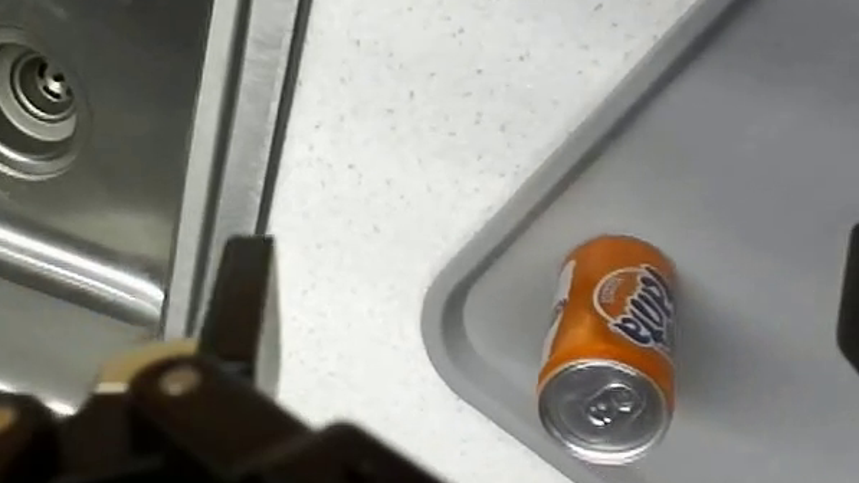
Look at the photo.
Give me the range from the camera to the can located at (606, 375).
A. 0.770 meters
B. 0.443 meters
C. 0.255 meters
B.
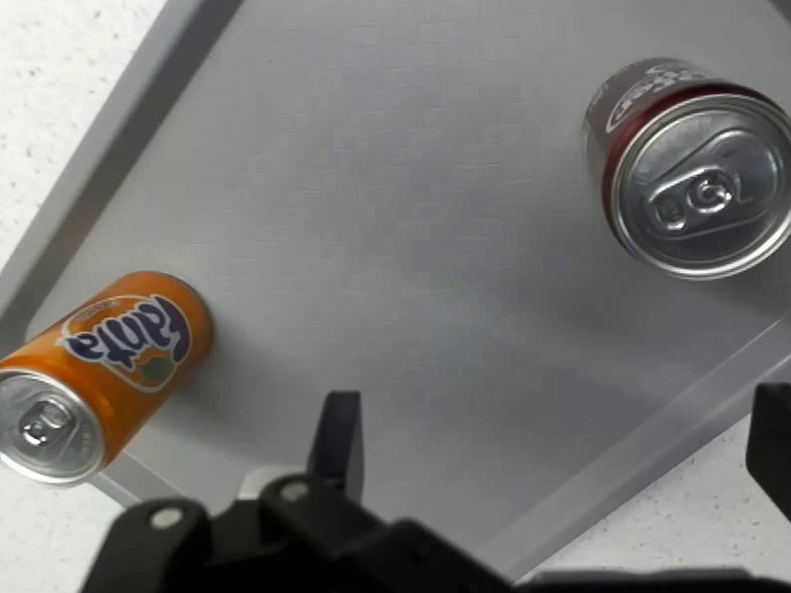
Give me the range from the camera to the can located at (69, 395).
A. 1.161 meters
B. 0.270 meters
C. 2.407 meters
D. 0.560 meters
B.
